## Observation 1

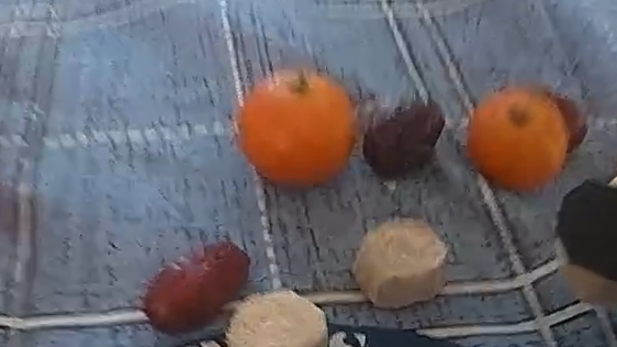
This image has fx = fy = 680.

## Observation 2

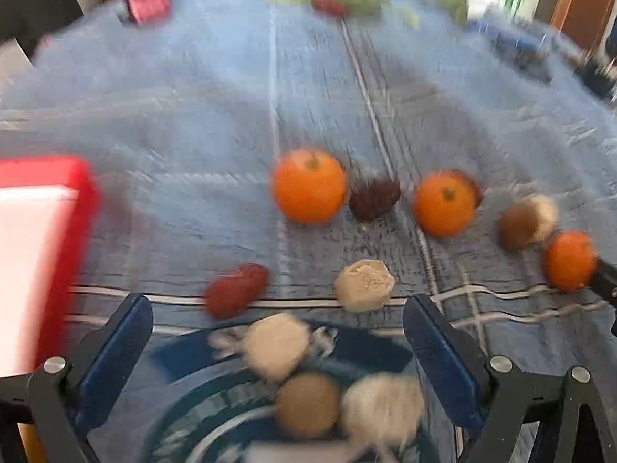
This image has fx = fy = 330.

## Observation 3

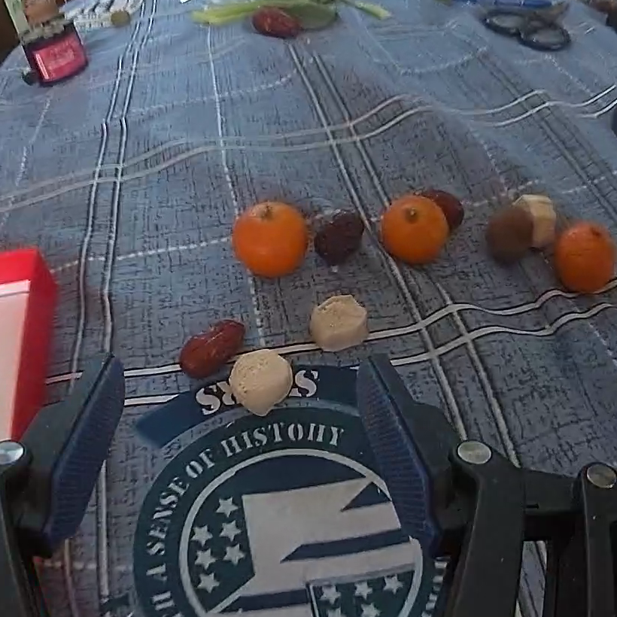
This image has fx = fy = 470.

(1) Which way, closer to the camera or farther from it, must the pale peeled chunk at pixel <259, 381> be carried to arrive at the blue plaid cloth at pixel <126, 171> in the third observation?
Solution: farther
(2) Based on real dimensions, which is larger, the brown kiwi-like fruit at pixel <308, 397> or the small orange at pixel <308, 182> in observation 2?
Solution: small orange
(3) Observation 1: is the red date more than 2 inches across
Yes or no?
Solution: No
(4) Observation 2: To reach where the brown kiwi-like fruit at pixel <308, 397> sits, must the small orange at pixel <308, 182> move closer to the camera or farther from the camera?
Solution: closer
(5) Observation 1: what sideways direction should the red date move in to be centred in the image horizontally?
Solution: right
